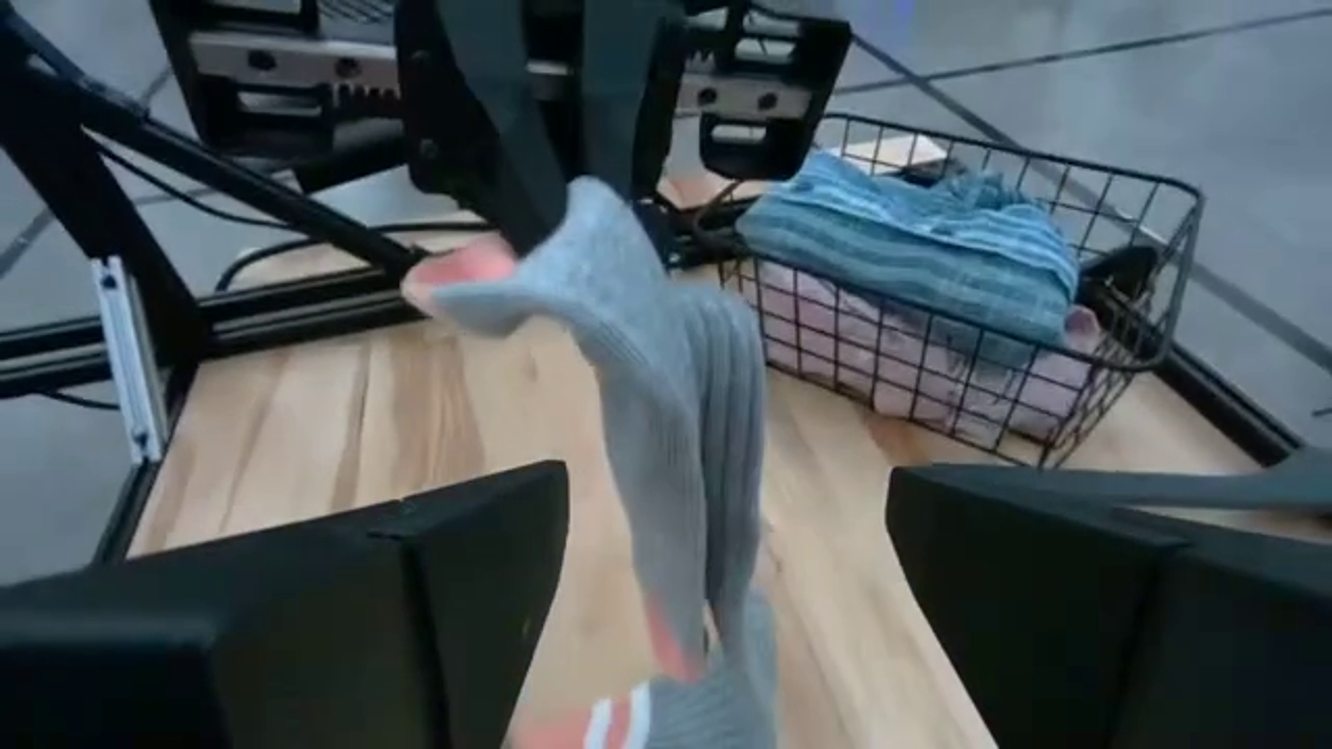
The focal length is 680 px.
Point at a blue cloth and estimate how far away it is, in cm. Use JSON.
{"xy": [954, 248], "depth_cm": 40.7}
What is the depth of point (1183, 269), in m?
0.395
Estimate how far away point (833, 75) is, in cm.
21.5
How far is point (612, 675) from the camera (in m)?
0.358
